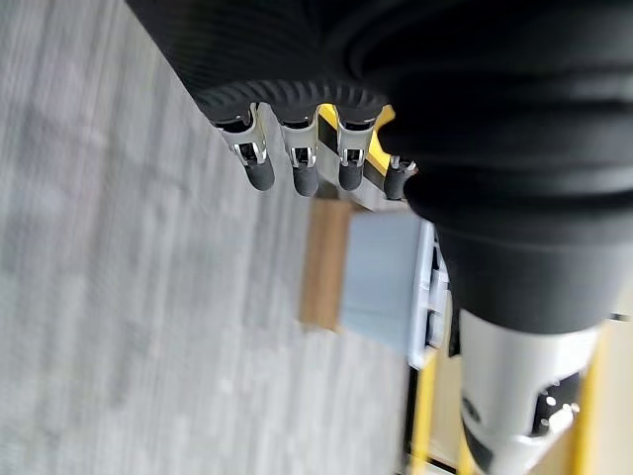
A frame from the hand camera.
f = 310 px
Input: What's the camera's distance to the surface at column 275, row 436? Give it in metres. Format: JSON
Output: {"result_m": 0.922}
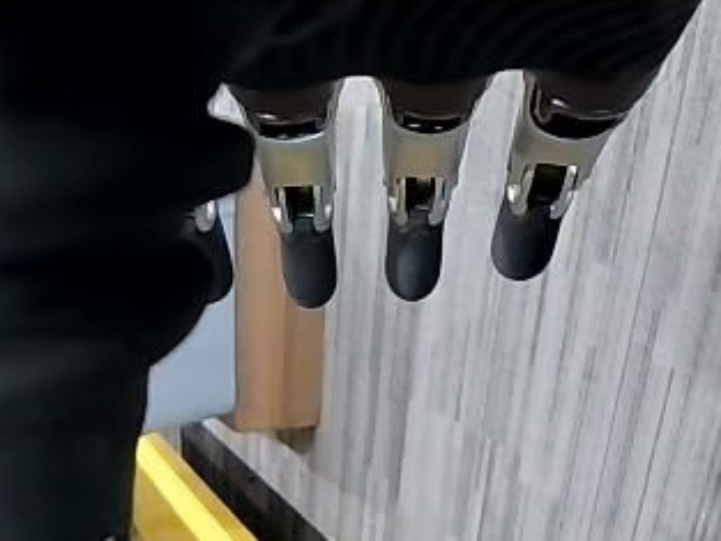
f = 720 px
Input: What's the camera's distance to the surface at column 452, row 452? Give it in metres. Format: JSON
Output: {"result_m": 0.801}
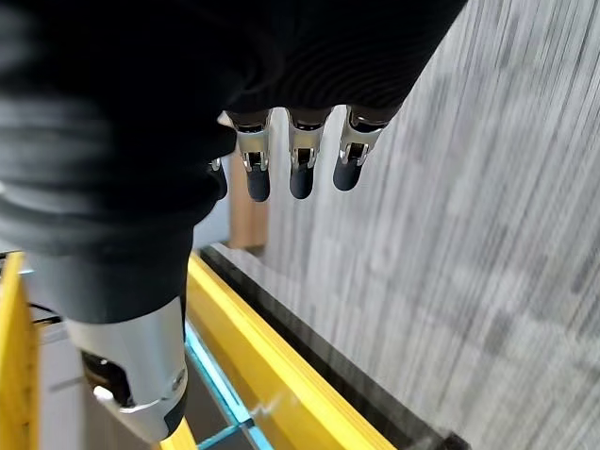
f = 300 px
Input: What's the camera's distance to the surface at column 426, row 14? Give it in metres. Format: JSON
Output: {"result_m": 0.065}
